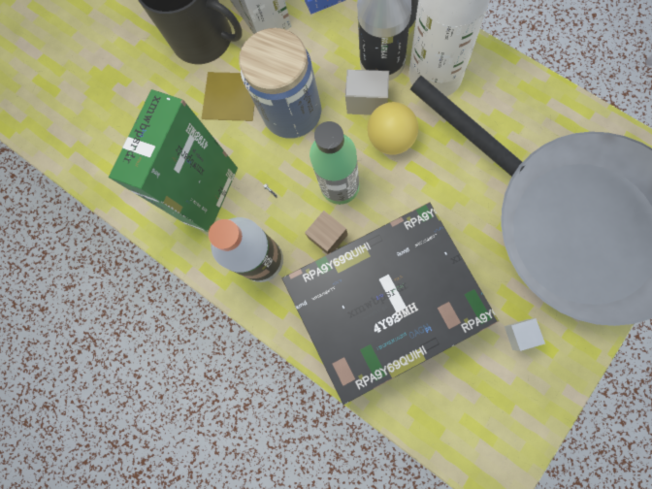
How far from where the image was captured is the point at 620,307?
1.732ft

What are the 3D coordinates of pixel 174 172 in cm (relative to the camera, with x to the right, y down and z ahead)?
(-15.7, -7.5, 48.3)

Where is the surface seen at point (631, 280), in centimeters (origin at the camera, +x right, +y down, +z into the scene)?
(38.4, 4.6, 54.5)

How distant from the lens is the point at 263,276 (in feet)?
1.837

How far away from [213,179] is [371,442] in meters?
1.007

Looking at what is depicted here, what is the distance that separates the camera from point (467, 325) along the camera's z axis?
0.502 meters

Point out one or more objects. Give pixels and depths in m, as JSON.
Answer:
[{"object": "box", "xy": [175, 162], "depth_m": 0.478}, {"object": "ball", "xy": [392, 128], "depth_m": 0.554}, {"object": "block", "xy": [326, 233], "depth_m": 0.563}]

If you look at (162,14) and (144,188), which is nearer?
(144,188)

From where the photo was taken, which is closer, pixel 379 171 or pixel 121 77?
pixel 379 171

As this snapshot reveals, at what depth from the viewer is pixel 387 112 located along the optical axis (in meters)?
0.558

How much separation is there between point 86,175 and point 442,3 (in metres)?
0.516

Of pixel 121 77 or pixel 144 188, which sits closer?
pixel 144 188

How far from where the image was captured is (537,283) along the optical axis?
1.792 ft

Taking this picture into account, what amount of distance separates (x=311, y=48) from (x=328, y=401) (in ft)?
3.293

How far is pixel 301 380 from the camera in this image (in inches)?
53.17

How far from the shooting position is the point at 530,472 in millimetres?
518

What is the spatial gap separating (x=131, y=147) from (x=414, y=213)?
12.22 inches

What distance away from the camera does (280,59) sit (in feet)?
1.687
